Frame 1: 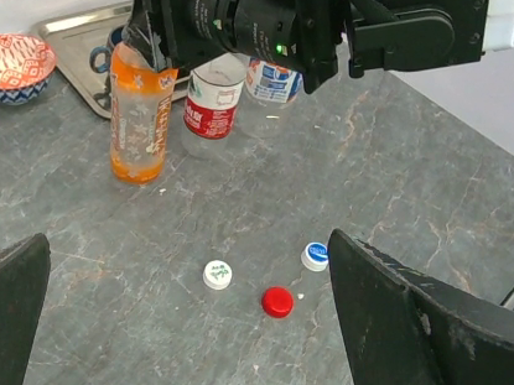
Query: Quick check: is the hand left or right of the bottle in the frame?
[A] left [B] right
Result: [B] right
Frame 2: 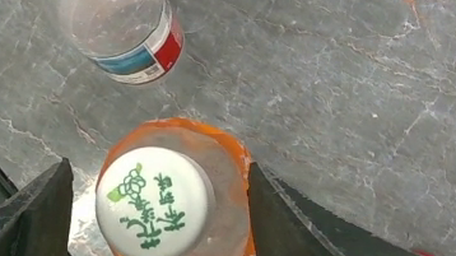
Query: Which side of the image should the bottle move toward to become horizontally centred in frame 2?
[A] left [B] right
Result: [B] right
